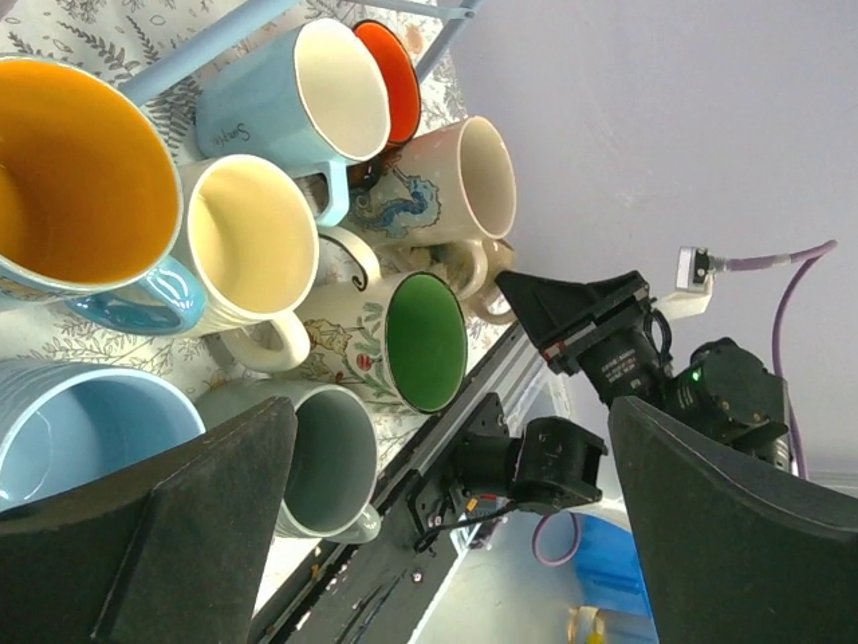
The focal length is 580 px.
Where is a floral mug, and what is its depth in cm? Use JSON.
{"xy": [384, 322], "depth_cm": 36.8}
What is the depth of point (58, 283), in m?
0.200
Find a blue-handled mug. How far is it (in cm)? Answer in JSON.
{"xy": [40, 204], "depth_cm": 28.2}
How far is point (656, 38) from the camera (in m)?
0.632
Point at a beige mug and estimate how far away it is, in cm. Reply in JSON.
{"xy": [246, 247], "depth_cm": 36.2}
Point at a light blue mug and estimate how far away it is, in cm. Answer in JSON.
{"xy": [292, 106], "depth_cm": 31.9}
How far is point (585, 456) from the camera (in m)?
0.545
